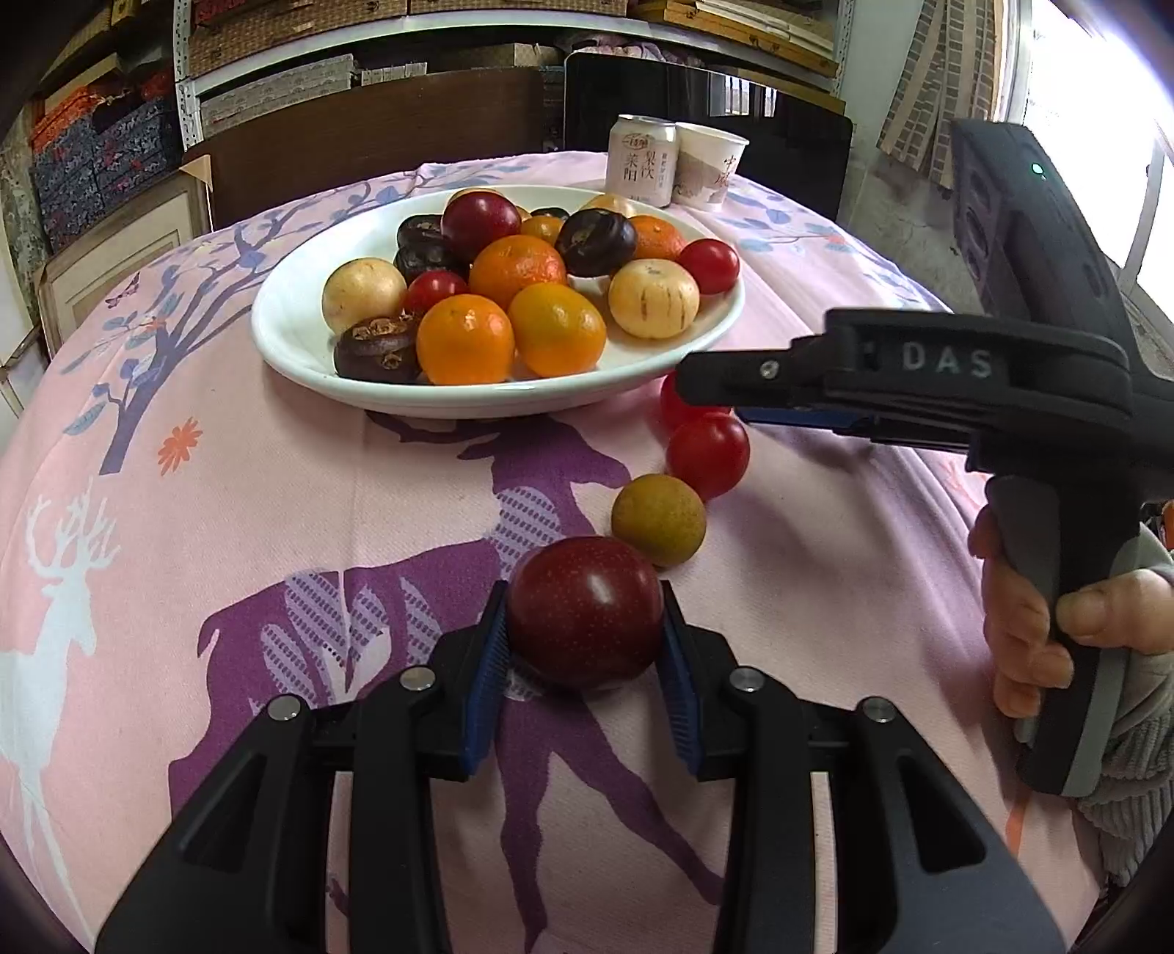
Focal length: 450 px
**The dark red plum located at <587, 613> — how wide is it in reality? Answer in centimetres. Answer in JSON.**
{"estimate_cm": 4}

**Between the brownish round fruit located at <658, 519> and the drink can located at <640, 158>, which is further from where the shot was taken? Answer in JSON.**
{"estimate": "drink can"}

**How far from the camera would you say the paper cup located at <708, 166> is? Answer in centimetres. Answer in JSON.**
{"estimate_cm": 33}

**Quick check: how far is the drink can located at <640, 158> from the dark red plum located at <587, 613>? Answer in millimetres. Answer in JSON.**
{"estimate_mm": 392}

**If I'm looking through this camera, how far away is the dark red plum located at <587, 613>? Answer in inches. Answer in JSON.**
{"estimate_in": 4}

